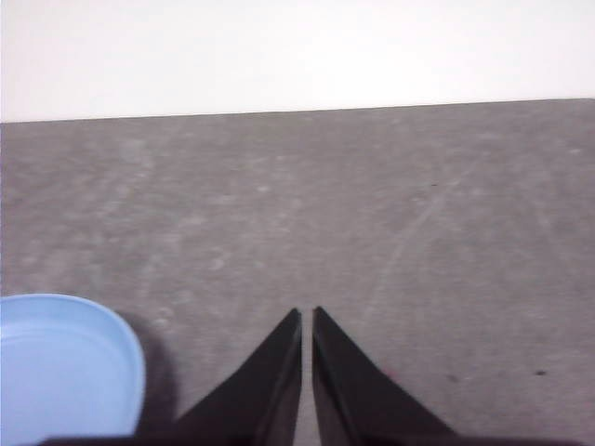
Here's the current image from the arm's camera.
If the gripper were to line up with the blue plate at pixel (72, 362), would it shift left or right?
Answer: left
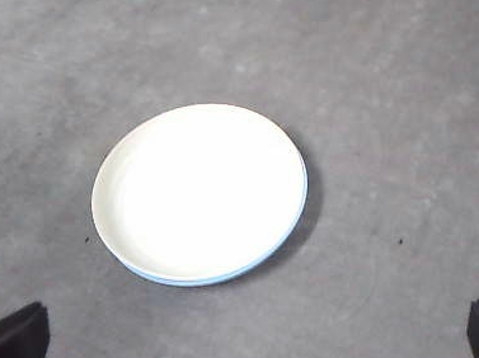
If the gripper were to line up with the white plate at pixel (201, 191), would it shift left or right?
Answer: left
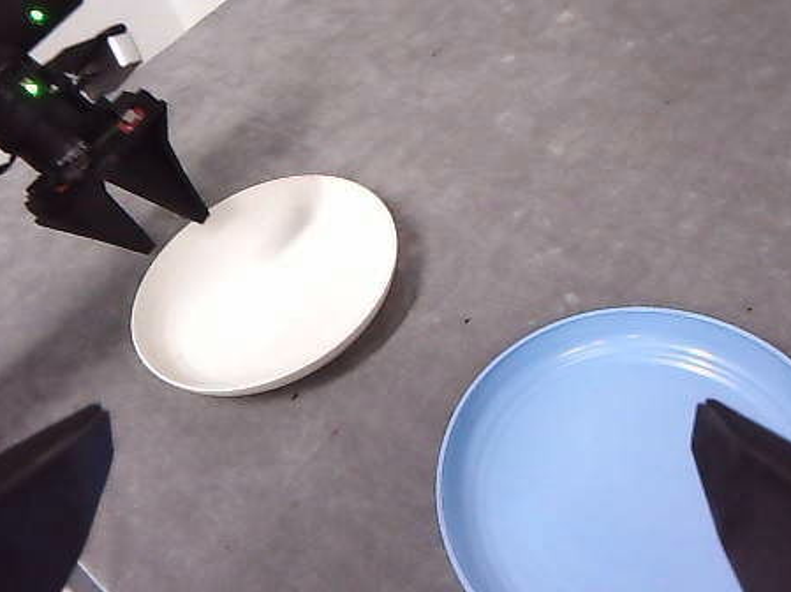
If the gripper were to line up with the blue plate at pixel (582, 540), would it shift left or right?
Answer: right
